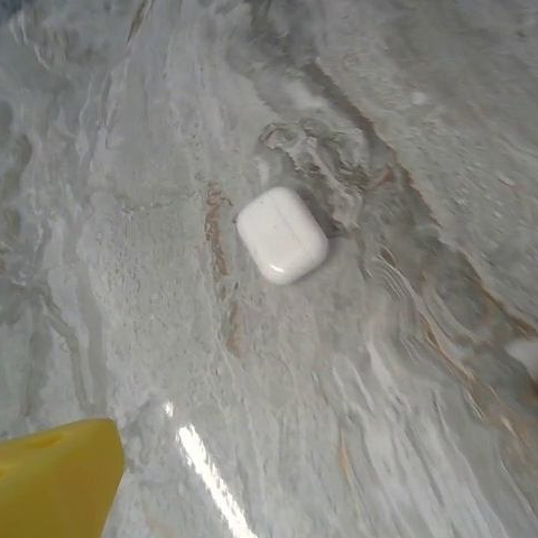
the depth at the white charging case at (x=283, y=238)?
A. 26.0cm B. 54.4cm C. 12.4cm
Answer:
A
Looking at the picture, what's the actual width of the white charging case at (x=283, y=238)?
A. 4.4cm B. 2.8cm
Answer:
A
